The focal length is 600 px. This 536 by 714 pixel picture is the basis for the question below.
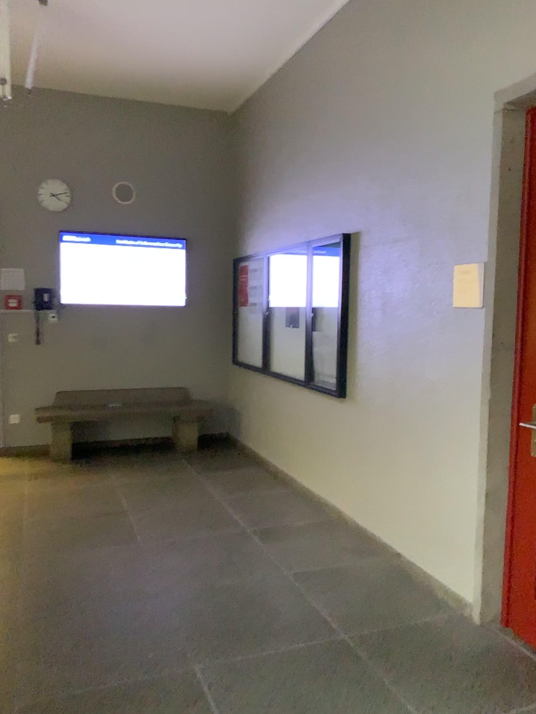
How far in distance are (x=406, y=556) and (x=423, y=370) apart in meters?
1.08

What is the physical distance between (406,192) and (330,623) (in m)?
2.31

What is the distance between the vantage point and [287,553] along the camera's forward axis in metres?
3.63

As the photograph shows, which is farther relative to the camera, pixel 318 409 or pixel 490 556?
pixel 318 409

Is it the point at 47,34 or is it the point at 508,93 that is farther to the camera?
the point at 47,34

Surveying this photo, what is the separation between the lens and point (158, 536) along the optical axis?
3850mm

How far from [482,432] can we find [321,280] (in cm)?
196

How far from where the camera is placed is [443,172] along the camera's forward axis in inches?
121

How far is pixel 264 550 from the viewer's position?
3664 mm

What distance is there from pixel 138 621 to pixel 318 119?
11.6ft

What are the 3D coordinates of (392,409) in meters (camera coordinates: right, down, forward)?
(0.73, 0.31, 3.55)

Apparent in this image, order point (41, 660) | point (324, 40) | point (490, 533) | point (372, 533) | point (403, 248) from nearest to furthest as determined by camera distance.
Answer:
point (41, 660) < point (490, 533) < point (403, 248) < point (372, 533) < point (324, 40)

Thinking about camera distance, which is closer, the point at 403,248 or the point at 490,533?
the point at 490,533

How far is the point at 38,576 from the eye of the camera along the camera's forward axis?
3.28 meters

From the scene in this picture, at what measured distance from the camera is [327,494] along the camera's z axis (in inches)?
172

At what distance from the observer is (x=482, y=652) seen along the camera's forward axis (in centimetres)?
264

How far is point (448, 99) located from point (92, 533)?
3.29 meters

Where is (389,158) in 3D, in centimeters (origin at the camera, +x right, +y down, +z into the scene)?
(72, -117, 353)

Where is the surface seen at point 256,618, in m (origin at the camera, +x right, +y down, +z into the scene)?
(-0.05, 1.25, 2.89)

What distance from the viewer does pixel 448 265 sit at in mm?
3046

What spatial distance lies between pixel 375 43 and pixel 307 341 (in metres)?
2.08

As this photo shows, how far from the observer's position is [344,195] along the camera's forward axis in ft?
13.4

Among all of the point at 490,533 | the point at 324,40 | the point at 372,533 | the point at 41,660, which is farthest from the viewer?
the point at 324,40
